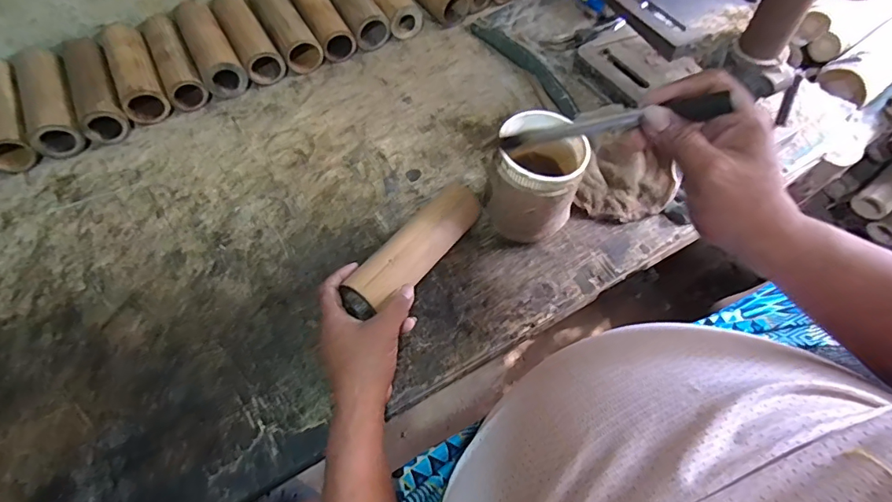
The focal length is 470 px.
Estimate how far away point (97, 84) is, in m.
0.635
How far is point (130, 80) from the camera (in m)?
0.650
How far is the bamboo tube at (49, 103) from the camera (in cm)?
64.6
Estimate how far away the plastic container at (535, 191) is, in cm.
53.9
